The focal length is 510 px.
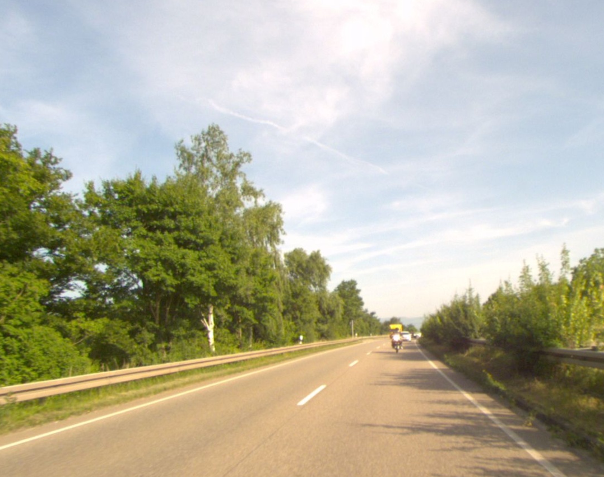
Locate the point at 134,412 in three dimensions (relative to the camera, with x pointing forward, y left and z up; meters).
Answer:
(11.59, 3.64, -3.89)

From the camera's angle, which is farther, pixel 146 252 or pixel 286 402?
pixel 146 252

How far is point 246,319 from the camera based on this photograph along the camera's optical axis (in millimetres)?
35631

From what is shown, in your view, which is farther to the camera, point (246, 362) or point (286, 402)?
point (246, 362)

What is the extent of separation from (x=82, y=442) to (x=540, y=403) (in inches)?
317

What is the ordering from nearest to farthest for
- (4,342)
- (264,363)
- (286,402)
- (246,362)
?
1. (286,402)
2. (4,342)
3. (246,362)
4. (264,363)

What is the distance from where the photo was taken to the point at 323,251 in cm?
6376

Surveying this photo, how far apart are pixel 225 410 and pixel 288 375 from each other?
27.3 ft

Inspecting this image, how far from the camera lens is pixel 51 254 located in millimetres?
20436

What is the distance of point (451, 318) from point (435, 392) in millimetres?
14853

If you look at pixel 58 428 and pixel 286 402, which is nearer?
pixel 58 428

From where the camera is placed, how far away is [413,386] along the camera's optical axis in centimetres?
1378

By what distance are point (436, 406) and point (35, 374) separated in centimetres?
1119

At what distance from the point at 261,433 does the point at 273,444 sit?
3.15ft

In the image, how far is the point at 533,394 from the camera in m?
9.48

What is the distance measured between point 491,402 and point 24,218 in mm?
14922

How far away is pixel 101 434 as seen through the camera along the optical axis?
9155 millimetres

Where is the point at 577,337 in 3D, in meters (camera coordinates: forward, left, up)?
(9.90, -5.88, -2.05)

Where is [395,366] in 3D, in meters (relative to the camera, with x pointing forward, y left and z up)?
(21.47, -4.15, -5.56)

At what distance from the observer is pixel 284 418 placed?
9.66m

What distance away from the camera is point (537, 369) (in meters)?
11.2

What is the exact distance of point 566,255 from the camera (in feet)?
36.8

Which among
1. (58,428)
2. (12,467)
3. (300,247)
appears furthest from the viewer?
(300,247)
